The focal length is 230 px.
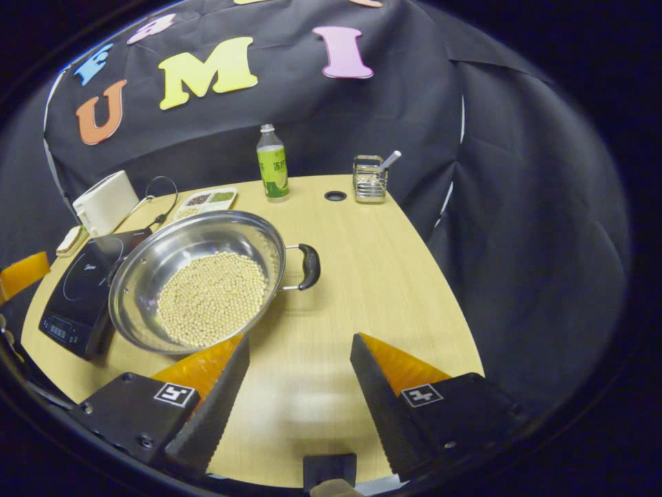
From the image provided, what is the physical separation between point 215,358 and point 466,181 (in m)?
0.926

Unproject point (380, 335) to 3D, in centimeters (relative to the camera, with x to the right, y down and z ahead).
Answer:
(6.6, 12.3, 25.8)

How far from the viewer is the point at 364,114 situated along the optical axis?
2.017 ft

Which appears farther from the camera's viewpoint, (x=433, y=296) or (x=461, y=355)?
(x=433, y=296)

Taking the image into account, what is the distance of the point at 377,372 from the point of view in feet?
0.308

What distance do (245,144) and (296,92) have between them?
0.880ft

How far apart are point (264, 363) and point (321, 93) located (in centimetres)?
79.2

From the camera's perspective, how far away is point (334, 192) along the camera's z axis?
0.564 meters

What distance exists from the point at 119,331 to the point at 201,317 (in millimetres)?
119

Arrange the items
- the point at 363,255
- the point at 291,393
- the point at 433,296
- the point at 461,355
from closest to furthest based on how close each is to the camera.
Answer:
1. the point at 291,393
2. the point at 461,355
3. the point at 433,296
4. the point at 363,255

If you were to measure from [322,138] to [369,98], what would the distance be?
23.9cm

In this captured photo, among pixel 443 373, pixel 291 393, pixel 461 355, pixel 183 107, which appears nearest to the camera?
pixel 443 373

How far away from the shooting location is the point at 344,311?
0.286 meters

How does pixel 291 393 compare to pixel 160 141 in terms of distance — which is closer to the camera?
pixel 291 393

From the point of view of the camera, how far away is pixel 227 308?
10.24 inches

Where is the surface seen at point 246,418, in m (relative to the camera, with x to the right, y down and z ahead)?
(-0.082, 0.210, 0.157)

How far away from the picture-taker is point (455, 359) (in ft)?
0.723

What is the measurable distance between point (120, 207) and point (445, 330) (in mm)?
882

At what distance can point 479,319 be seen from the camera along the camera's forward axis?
0.646 metres

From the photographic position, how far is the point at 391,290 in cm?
31.5

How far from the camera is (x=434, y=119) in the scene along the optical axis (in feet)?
2.043

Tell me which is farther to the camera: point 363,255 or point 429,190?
point 429,190

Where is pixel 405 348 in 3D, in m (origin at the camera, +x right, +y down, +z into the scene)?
(0.096, 0.139, 0.239)
